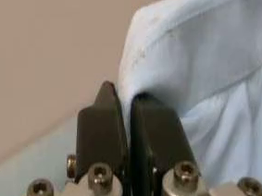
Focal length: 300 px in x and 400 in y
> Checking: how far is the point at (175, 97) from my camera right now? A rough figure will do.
approximately 15 cm
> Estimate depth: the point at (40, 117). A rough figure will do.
approximately 49 cm
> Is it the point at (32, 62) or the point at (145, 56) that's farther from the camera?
the point at (32, 62)
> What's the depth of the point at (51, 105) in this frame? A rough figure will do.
approximately 51 cm
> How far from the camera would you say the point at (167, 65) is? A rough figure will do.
approximately 14 cm
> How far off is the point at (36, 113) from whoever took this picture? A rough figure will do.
approximately 49 cm
